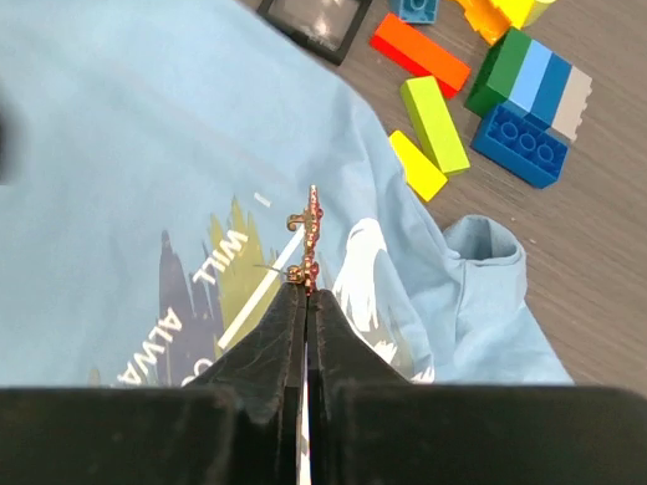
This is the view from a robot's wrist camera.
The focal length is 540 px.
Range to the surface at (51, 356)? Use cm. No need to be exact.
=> 28 cm
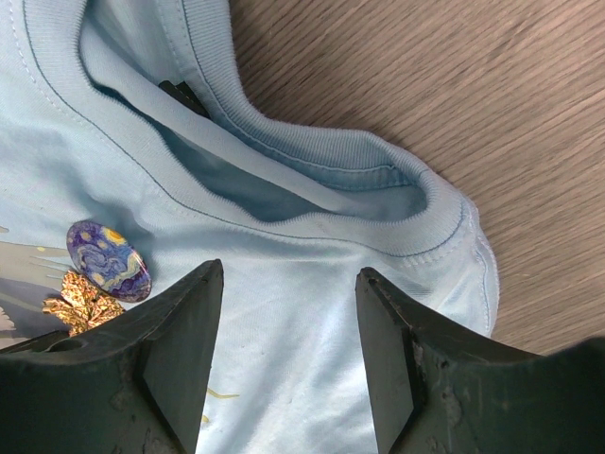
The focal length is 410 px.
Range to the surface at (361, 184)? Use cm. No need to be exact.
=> 15 cm
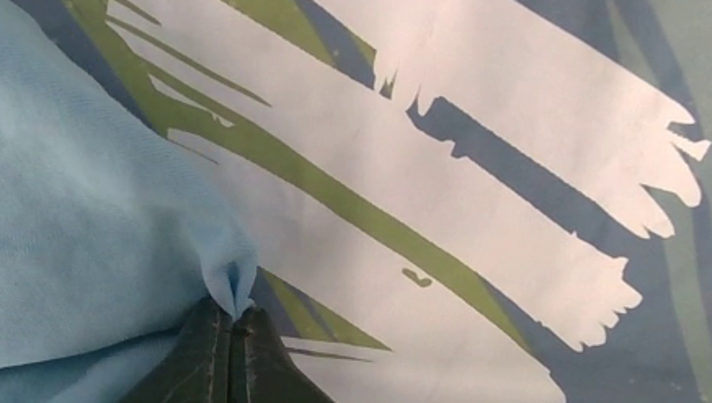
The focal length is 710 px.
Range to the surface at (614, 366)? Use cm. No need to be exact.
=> 15 cm
